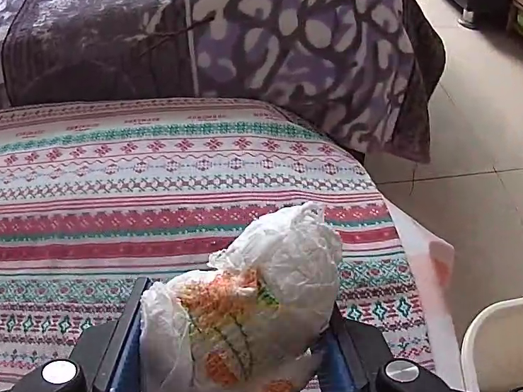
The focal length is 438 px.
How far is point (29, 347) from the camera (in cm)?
29.0
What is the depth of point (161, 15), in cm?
49.9
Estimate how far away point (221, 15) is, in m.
0.496
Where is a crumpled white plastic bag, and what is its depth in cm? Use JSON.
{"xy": [245, 322], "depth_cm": 8.9}
